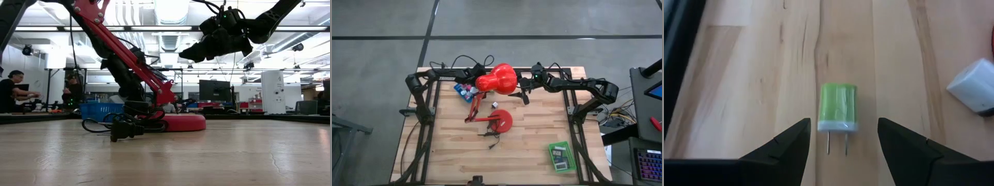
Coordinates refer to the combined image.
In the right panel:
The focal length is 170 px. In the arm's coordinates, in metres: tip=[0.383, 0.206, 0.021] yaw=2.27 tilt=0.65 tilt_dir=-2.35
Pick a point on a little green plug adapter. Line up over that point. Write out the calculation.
Little green plug adapter: pixel (839, 108)
Going straight down, the gripper lands at: (845, 123)
Gap right in the picture ≈ -0.004 m
Gap up in the picture ≈ 0.011 m
Picture right, in the arm's axes = (cos(yaw), sin(yaw)) = (cos(2.27), sin(2.27)) = (-0.644, 0.765)
Picture up, in the arm's axes = (-sin(yaw), cos(yaw)) = (-0.765, -0.644)
Move = gap right × picture right + gap up × picture up = -0.004 × (-0.644, 0.765) + 0.011 × (-0.765, -0.644) = (-0.006, -0.010) m
New position = tip + move = (0.383, 0.206) + (-0.006, -0.010) = (0.377, 0.196) m
Distance to move = √((-0.006)² + (-0.010)²) = 0.012 m
Lined up to begin with (within 0.02 m)? 0.012 < 0.02, so yes
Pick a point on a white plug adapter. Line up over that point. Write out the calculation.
White plug adapter: pixel (974, 85)
Going straight down, the gripper lands at: (845, 123)
Gap right in the picture ≈ 0.092 m
Gap up in the picture ≈ 0.026 m
Picture right, in the arm's axes = (cos(yaw), sin(yaw)) = (cos(2.27), sin(2.27)) = (-0.644, 0.765)
Picture up, in the arm's axes = (-sin(yaw), cos(yaw)) = (-0.765, -0.644)
Move = gap right × picture right + gap up × picture up = 0.092 × (-0.644, 0.765) + 0.026 × (-0.765, -0.644) = (-0.079, 0.054) m
New position = tip + move = (0.383, 0.206) + (-0.079, 0.054) = (0.304, 0.260) m
Distance to move = √((-0.079)² + 0.054²) = 0.096 m
Lined up to begin with (within 0.02 m)? 0.096 ≥ 0.02, so no
